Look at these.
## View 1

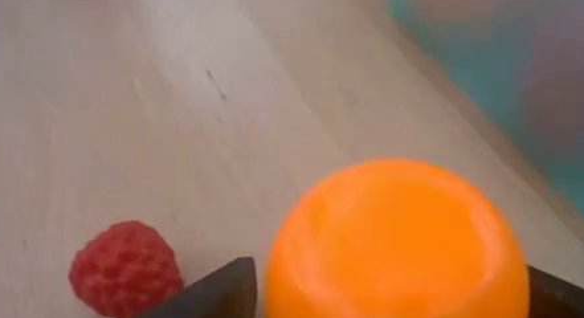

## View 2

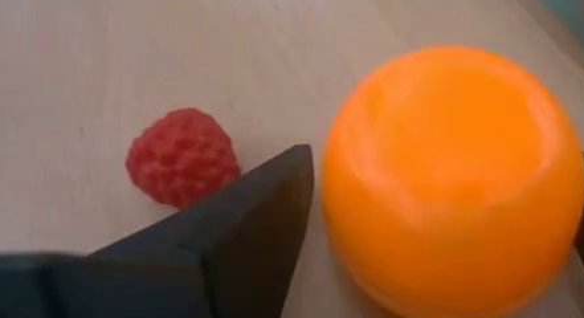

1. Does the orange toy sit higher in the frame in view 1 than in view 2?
no
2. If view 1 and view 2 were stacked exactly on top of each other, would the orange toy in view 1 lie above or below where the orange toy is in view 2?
below
